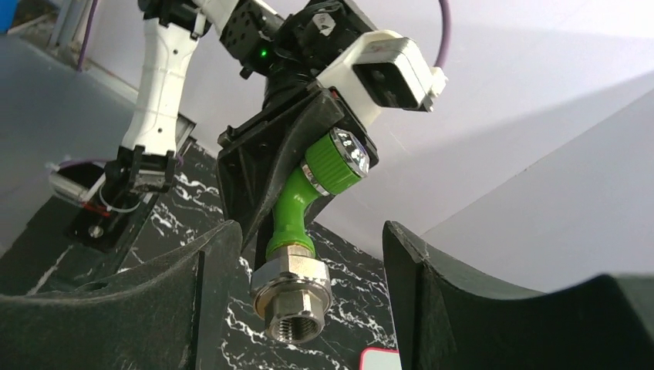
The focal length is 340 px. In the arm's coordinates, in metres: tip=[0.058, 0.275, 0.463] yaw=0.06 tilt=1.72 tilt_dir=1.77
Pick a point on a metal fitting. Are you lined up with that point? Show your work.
Metal fitting: pixel (291, 281)
Where the gripper would land if lowered straight down: (273, 257)
Offset right in the image ≈ 0.008 m
Offset up in the image ≈ -0.013 m
Image right, in the arm's axes = (cos(yaw), sin(yaw)) = (cos(0.06), sin(0.06)) = (0.998, 0.060)
Image up, in the arm's axes = (-sin(yaw), cos(yaw)) = (-0.060, 0.998)
Move = offset right × image right + offset up × image up = 0.008 × (0.998, 0.060) + (-0.013) × (-0.060, 0.998) = (0.009, -0.012) m
New position = tip + move = (0.058, 0.275) + (0.009, -0.012) = (0.067, 0.263) m
Length of the move = √(0.009² + (-0.012)²) = 0.015 m
Lined up (within 0.02 m)? 0.015 < 0.02, so yes
